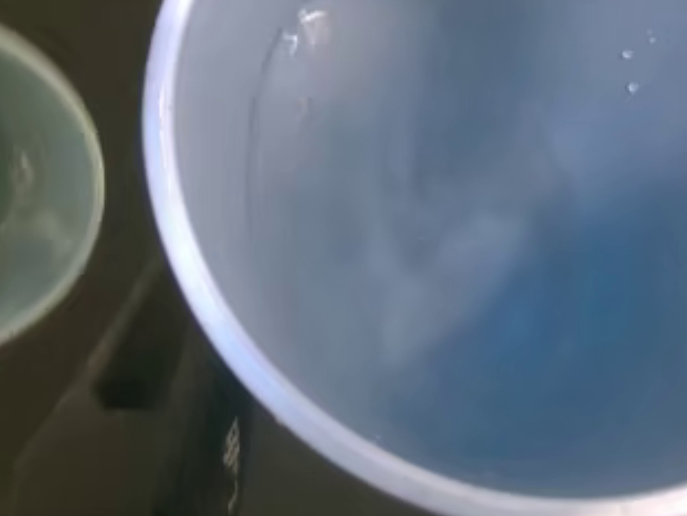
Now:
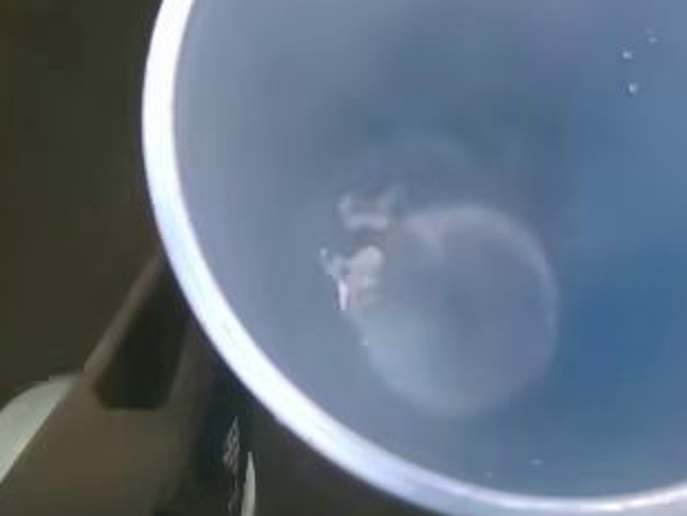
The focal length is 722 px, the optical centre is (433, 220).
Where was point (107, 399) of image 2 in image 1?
on the gripper
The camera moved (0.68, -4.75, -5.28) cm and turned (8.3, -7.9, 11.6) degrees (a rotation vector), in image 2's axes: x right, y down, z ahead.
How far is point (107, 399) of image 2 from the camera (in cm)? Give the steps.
Same point in image 1: it moves with the camera, so can't triangulate
Estimated depth ≈ 7.7 cm
